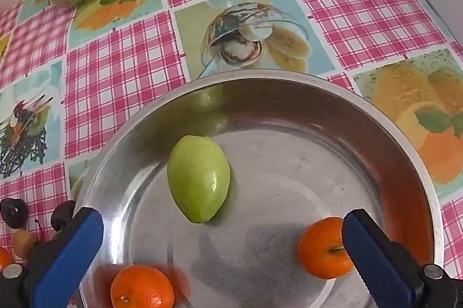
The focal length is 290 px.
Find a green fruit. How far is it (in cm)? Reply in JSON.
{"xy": [197, 164], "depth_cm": 17.0}
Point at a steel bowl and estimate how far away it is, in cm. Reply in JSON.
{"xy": [309, 151], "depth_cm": 19.1}
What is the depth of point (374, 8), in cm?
23.1
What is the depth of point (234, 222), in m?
0.184
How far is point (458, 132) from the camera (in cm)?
17.2
